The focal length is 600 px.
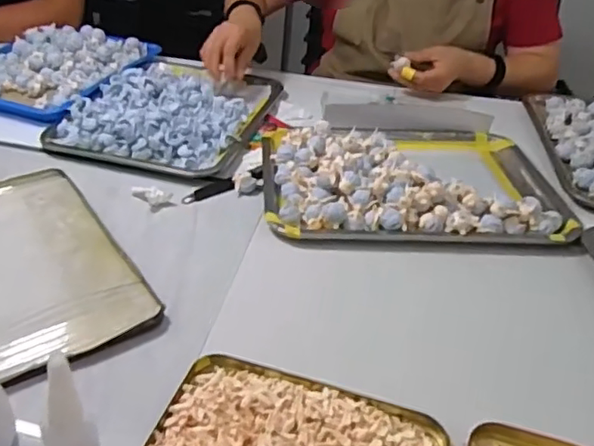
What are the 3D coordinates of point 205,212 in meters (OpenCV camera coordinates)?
(-0.108, -0.012, 0.682)

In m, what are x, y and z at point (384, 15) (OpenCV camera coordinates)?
(0.146, -0.357, 1.043)

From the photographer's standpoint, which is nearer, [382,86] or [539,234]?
[539,234]

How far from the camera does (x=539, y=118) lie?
0.923 metres

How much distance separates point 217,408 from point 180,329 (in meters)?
0.109

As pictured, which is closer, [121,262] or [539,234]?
[121,262]

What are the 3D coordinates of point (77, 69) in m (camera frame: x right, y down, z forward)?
(-0.348, -0.242, 0.913)

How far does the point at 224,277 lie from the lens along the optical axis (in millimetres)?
590

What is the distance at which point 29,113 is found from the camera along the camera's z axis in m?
0.802

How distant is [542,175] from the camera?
2.579ft

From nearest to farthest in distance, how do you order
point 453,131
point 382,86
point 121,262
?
point 121,262
point 453,131
point 382,86

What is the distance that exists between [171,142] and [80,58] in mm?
293

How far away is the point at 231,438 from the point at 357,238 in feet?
0.973

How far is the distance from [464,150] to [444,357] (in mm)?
340

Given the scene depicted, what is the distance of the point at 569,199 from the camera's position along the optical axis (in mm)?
752

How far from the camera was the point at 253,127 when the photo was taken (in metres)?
0.840

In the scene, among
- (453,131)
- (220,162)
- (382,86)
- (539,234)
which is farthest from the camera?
(382,86)

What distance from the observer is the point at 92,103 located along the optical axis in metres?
0.823

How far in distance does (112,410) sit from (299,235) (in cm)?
27.4

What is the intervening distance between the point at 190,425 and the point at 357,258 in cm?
27.7

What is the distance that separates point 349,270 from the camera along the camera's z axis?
2.069 ft

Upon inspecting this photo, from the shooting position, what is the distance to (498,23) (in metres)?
1.045

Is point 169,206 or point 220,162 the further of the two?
point 220,162
